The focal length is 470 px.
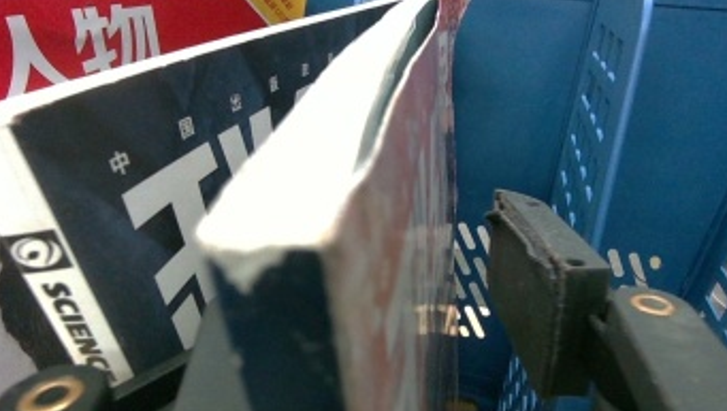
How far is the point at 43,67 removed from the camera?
13.6 centimetres

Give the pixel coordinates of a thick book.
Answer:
[344,188]

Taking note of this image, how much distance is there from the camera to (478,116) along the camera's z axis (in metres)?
0.232

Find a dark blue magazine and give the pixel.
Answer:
[139, 188]

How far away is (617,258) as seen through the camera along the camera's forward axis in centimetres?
24.6

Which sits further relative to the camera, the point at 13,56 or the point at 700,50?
the point at 700,50

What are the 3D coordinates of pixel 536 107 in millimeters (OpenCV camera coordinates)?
(84, -48, 221)

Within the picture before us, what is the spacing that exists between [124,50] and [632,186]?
23.0cm

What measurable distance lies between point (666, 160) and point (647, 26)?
11.9 cm

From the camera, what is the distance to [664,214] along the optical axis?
22.7 centimetres

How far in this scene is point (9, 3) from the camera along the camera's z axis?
0.126 m

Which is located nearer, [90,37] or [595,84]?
[90,37]

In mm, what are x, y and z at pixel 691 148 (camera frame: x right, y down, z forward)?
(153, -27, 209)

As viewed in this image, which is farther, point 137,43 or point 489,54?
point 489,54

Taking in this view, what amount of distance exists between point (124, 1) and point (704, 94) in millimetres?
235

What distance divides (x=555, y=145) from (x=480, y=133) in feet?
0.121

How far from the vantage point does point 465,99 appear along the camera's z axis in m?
0.230

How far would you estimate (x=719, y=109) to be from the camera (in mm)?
199

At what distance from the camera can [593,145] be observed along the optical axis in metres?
0.156
